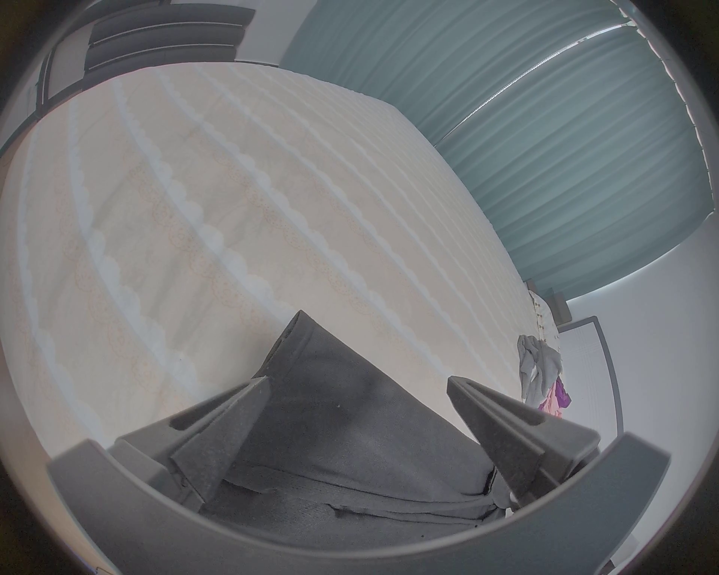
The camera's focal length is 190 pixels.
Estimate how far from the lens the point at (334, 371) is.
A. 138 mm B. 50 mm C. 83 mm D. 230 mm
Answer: A
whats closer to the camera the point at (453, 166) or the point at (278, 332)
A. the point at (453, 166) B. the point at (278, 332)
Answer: B
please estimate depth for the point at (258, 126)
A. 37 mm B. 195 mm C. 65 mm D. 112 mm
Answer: B
